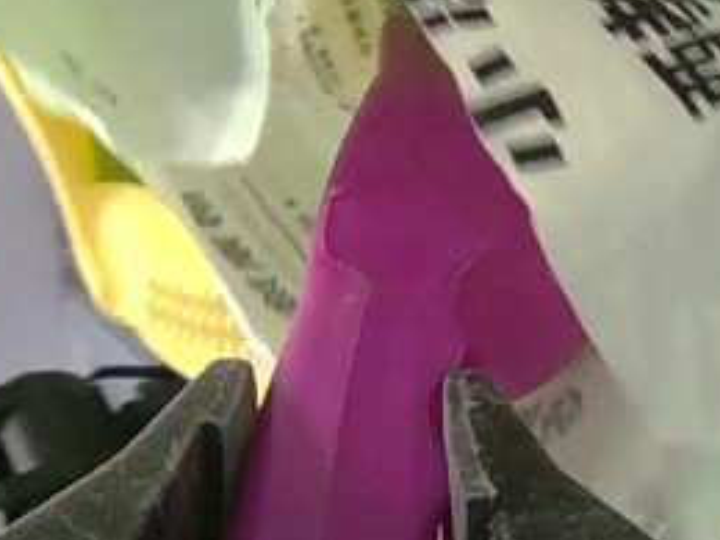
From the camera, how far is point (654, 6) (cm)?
17.4 cm

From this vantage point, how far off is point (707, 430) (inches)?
6.0 in

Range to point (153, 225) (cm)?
52.3 cm

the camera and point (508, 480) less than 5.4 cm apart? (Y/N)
N

